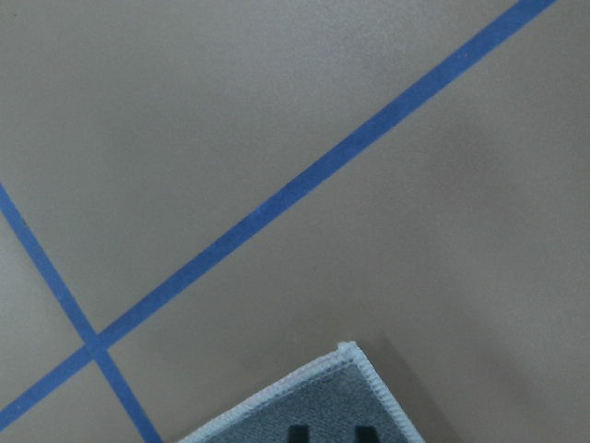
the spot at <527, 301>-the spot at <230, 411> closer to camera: The spot at <527, 301>.
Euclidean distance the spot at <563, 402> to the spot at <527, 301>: 1.8in.
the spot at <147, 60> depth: 9.1in.
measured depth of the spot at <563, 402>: 7.3in.
